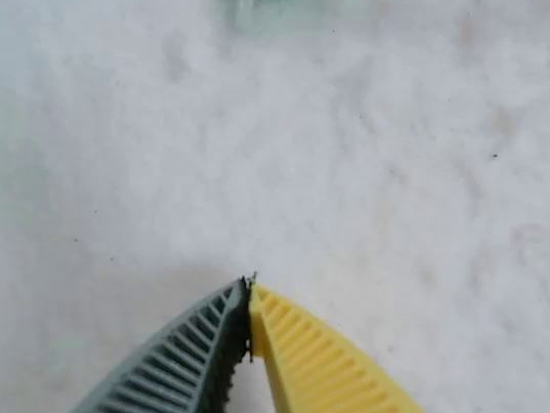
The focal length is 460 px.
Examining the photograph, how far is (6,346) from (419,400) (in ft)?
0.427

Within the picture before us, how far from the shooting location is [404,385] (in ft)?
0.430

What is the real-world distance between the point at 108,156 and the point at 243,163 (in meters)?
0.047

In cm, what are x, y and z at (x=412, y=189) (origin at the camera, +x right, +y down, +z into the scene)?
(4.2, -0.5, 14.1)

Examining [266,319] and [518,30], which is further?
[518,30]

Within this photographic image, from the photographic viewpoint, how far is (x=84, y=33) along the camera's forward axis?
170 millimetres

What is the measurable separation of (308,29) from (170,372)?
0.117 meters

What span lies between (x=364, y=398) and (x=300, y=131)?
0.088 meters

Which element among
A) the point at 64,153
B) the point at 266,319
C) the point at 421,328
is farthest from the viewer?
the point at 64,153

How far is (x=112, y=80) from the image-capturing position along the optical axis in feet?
0.540

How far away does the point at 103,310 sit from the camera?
5.82 inches

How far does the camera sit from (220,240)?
147mm

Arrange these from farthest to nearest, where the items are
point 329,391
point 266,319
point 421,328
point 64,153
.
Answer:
point 64,153 → point 421,328 → point 266,319 → point 329,391

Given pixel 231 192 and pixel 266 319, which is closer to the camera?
pixel 266 319

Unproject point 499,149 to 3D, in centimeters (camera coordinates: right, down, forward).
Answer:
(6.7, -1.7, 13.9)

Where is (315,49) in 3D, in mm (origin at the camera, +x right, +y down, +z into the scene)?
(14, -52, 155)

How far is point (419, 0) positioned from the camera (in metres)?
0.152

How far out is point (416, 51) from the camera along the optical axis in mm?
149

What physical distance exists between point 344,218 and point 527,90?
0.067 meters

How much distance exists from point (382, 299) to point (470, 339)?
2.6cm

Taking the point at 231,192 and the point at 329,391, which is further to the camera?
the point at 231,192

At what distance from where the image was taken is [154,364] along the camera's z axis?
95mm

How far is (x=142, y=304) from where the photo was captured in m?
0.146
